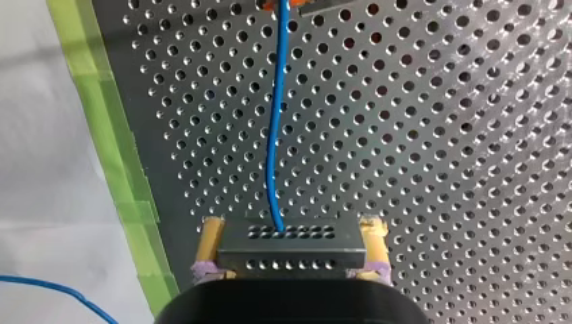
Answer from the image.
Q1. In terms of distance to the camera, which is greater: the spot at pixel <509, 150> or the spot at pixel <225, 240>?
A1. spot at pixel <509, 150>

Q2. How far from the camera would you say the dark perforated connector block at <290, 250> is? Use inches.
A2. 4.1

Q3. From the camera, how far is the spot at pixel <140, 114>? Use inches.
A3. 14.1

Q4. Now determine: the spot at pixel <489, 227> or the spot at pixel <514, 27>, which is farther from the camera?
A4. spot at pixel <489, 227>

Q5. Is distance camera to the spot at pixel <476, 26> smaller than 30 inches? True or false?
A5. True

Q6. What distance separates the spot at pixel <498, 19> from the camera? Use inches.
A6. 11.2

